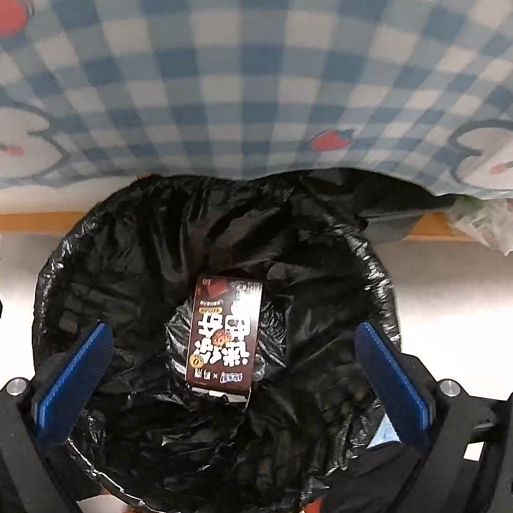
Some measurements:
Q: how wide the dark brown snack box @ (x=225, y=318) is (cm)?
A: 9.0 centimetres.
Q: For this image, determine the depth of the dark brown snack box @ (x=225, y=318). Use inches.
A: 15.5 inches.
